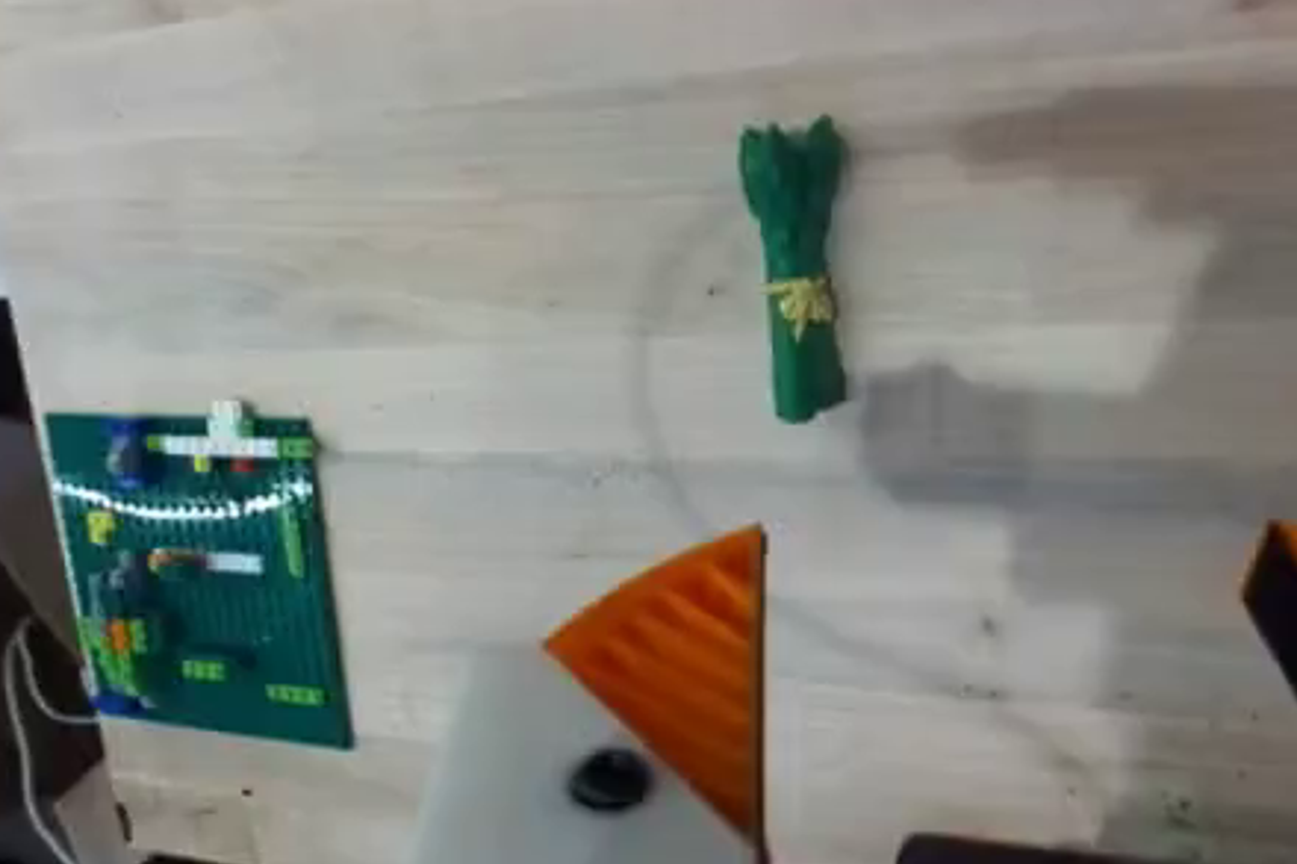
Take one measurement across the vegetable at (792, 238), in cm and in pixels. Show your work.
Physical span ≈ 9.7 cm
Opposite edges: (791, 131), (794, 423)
Span in the image = √((794 − 791)² + (423 − 131)²) = 292 px
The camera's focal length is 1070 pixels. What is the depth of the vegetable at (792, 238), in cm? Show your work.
Depth = focal length × physical span ÷ span in the image = 1070 × 9.7 ÷ 292 = 35.5 cm
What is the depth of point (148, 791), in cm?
58.2
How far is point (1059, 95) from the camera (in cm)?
34.7
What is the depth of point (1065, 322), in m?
0.363
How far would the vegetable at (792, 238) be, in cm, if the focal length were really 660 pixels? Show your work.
Depth = focal length × physical span ÷ span in the image = 660 × 9.7 ÷ 292 = 21.9 cm
